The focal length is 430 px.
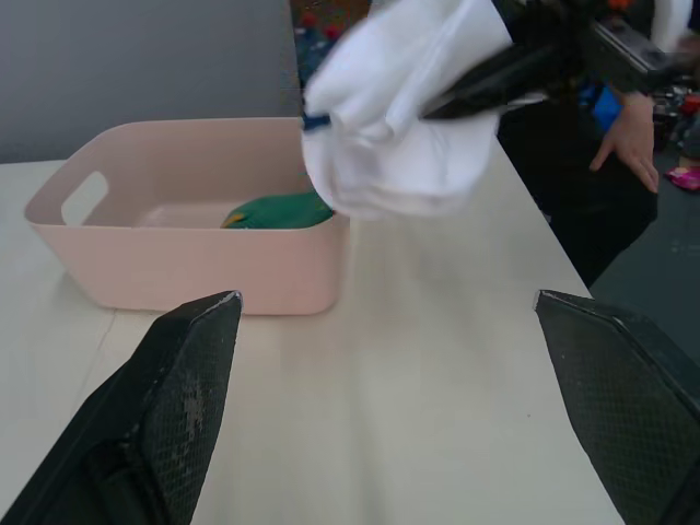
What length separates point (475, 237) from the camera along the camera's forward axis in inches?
16.08

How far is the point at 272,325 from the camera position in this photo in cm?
34.6

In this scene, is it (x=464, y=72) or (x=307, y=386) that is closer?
(x=464, y=72)

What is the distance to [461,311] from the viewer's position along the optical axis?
34.3 centimetres

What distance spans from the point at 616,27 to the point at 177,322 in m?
0.20

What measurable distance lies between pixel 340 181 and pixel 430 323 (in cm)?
17.0

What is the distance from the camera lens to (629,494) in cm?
6.9

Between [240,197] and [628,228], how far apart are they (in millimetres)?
782

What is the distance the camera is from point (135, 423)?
5.5cm

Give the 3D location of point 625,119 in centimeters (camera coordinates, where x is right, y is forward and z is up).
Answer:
(50.5, 79.7, 26.2)

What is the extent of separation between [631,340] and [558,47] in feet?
0.55

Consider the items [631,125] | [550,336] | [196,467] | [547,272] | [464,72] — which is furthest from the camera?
[631,125]

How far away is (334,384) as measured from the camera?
303mm

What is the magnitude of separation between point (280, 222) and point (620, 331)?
286mm

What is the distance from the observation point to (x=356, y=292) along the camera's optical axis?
367 millimetres

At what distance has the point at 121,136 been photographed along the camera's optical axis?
398 mm

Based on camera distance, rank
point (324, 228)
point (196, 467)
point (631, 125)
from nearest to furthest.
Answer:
point (196, 467) < point (324, 228) < point (631, 125)

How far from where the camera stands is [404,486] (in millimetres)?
249

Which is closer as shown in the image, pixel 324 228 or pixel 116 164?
pixel 324 228

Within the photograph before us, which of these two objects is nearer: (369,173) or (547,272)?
(369,173)

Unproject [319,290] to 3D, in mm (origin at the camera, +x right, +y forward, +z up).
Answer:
(-23, 305, -20)

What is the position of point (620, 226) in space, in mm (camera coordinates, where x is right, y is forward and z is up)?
(535, 859, 68)

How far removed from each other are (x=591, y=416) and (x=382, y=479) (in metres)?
0.20
